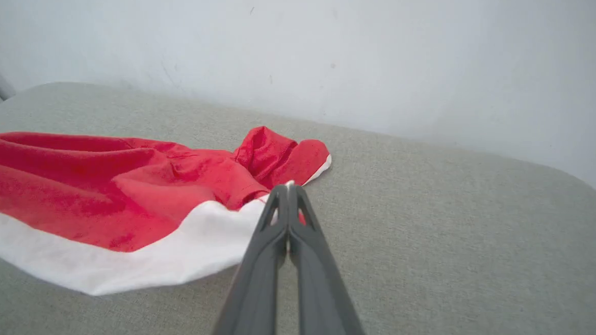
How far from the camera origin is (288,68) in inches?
19.31

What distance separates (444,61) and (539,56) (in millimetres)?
130

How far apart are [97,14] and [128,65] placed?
12.3cm

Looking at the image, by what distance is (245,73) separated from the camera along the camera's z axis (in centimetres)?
52.5

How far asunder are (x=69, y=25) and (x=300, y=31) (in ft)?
1.849

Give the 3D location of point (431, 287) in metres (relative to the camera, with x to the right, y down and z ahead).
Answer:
(0.122, 0.111, 0.235)

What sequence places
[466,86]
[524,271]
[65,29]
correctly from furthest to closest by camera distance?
[65,29] > [466,86] > [524,271]

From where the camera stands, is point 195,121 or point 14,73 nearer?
point 195,121

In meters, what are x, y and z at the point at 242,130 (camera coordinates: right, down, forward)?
(-0.084, -0.056, 0.377)

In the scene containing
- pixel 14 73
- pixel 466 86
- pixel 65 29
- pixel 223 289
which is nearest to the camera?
pixel 223 289

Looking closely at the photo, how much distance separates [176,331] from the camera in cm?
20.2

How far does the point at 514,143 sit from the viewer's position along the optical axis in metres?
0.483

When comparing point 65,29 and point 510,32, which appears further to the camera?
point 65,29

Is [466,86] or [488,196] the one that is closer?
[488,196]

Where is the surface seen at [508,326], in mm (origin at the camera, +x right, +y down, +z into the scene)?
(182, 138, 217)

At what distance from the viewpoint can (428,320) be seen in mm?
216

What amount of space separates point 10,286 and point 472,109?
2.206ft

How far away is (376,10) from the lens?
0.380 m

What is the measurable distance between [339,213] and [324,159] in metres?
0.077

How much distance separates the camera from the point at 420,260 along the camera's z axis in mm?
251

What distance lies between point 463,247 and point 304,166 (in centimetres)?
19.0

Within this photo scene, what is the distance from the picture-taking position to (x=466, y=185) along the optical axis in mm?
327

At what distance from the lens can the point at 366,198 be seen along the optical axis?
0.979 feet
